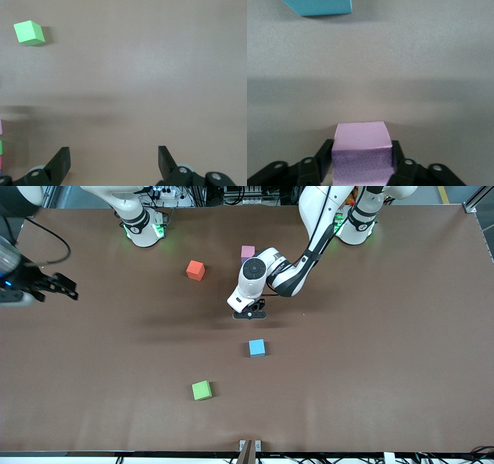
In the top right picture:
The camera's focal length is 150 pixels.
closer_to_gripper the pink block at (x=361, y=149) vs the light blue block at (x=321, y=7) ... pink block
